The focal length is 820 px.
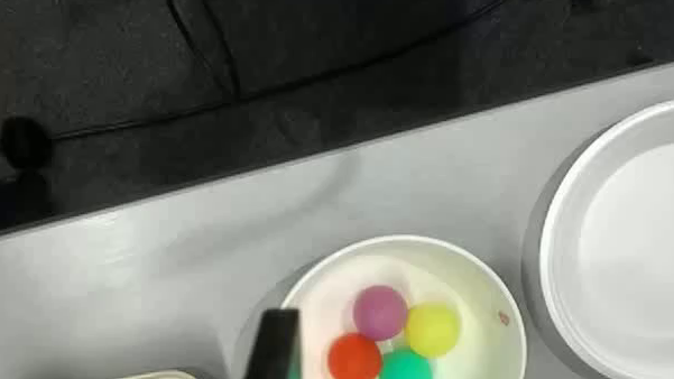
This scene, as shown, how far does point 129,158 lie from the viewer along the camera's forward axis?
4.544 ft

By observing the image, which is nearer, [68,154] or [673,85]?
[673,85]

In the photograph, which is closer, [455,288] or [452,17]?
[455,288]

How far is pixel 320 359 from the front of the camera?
608 millimetres

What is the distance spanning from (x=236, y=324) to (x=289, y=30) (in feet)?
2.71

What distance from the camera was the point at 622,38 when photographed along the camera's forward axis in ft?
4.59

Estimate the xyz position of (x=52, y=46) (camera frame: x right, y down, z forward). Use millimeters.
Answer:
(-456, -228, 1345)

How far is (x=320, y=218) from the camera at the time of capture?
604mm

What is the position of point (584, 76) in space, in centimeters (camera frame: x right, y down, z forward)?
(42.5, -19.2, 140.7)

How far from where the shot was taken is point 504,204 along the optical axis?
612mm

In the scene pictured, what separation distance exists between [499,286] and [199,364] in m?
0.23

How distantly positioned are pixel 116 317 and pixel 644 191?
0.41 m

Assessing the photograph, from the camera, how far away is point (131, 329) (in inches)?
24.07

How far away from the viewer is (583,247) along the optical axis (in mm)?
616

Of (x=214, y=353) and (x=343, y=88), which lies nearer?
(x=214, y=353)

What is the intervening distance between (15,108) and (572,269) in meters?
1.04

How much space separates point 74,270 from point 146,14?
2.716ft

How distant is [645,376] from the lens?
61.4cm

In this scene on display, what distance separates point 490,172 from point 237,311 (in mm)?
215

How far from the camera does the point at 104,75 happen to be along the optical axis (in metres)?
1.36

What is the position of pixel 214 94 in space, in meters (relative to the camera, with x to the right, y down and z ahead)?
(-0.201, -0.156, 1.375)
